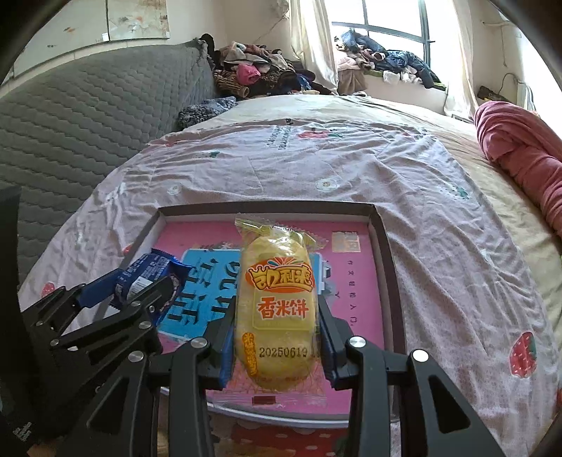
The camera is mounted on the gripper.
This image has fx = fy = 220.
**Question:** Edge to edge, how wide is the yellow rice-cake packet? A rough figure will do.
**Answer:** 38 millimetres

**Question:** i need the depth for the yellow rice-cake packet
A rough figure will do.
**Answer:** 95 millimetres

